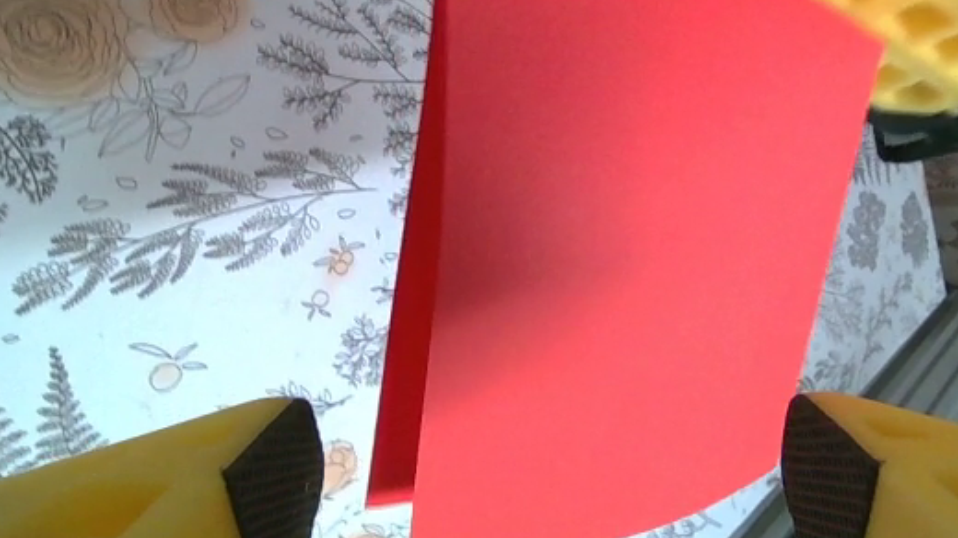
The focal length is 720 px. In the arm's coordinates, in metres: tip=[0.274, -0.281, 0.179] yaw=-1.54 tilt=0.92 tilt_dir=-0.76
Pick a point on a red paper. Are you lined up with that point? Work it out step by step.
Red paper: pixel (651, 113)
Spot straight below the gripper: (422, 399)
Offset right in the image ≈ 0.033 m
Offset up in the image ≈ 0.048 m
Image right, in the arm's axes = (cos(yaw), sin(yaw)) = (cos(-1.54), sin(-1.54)) = (0.031, -1.000)
Image up, in the arm's axes = (-sin(yaw), cos(yaw)) = (1.000, 0.031)
Move = offset right * image right + offset up * image up = 0.033 * (0.031, -1.000) + 0.048 * (1.000, 0.031) = (0.049, -0.032) m
Target = tip + move = (0.274, -0.281) + (0.049, -0.032) = (0.323, -0.313) m
Distance to move = sqrt(0.049^2 + (-0.032)^2) = 0.059 m
Lined up (within 0.02 m)? 0.059 >= 0.02, so no
